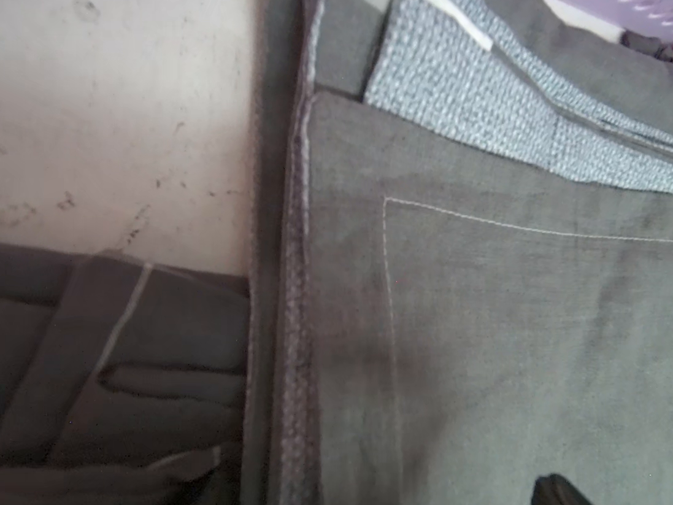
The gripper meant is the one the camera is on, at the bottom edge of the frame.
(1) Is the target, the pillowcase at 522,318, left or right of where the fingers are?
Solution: Right, judging by the image.
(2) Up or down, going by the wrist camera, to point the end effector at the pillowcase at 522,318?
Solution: Up, in its own frame.
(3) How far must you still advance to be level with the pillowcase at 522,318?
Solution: About 0.043 m along the axis.
